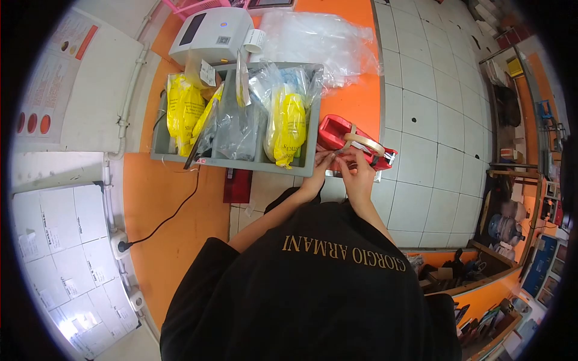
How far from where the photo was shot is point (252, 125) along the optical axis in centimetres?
43.5

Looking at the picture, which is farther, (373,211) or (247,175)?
(247,175)

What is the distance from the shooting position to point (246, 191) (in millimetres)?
1450

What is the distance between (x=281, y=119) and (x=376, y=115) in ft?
0.968

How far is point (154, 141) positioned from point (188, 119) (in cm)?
20.9

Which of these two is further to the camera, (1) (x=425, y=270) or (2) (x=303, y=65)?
(1) (x=425, y=270)

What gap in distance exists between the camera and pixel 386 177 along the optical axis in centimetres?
134.4

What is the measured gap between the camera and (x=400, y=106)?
1.274m

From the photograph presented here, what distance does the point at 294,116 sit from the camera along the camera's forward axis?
42.0cm

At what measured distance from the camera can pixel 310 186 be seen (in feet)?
1.406

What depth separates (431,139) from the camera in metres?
1.288

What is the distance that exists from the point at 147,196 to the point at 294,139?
0.593 metres

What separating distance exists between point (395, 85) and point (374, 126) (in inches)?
47.93

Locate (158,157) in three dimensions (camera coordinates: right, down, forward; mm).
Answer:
(-427, -78, 469)

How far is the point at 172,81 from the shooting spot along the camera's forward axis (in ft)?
1.098

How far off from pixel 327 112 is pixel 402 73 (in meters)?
1.402

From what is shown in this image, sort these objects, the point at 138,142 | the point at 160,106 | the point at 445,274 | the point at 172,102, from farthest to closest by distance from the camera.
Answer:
1. the point at 445,274
2. the point at 160,106
3. the point at 138,142
4. the point at 172,102

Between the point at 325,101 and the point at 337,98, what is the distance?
0.036 m

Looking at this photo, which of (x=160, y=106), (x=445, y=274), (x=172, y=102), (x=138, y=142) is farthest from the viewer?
(x=445, y=274)

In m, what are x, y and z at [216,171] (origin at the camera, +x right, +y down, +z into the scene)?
(-0.509, -0.067, 1.150)

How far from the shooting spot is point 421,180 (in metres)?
1.324

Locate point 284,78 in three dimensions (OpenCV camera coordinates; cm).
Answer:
(-2.0, -25.8, 40.9)
